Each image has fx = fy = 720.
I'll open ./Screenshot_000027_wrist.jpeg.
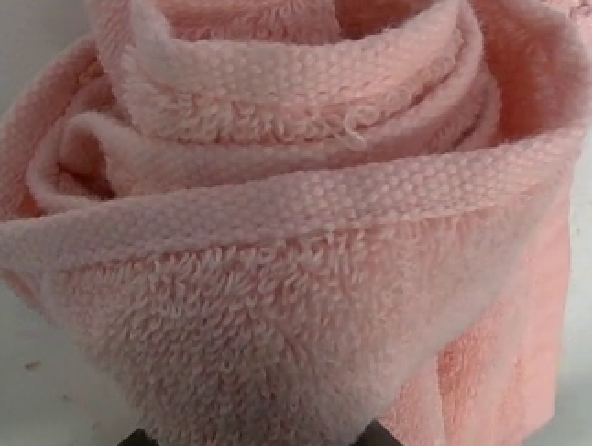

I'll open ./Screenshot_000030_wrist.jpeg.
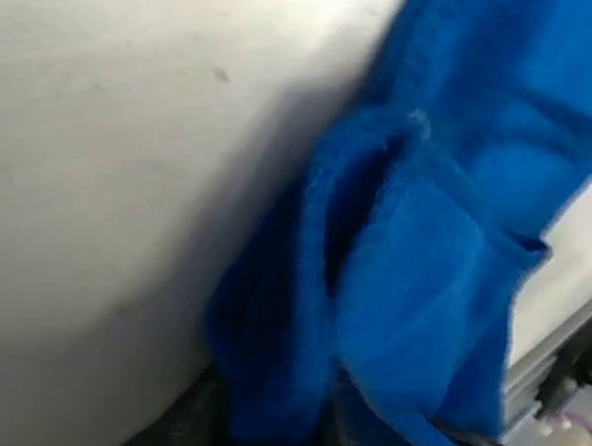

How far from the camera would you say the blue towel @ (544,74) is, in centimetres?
16.8
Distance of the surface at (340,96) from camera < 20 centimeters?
yes
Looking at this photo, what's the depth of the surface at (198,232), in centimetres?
11.8
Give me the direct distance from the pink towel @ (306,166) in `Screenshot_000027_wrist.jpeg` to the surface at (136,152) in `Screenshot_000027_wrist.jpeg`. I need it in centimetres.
2.1
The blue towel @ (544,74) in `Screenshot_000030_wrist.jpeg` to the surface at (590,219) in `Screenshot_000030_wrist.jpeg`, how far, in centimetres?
16.9
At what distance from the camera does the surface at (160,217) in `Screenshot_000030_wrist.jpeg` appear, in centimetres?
10.9
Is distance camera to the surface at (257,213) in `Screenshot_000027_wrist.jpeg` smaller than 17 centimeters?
yes
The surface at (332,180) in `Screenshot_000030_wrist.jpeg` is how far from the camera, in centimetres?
12.7
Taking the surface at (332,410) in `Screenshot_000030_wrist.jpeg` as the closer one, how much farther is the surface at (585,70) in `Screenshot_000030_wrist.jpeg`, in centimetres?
7.0
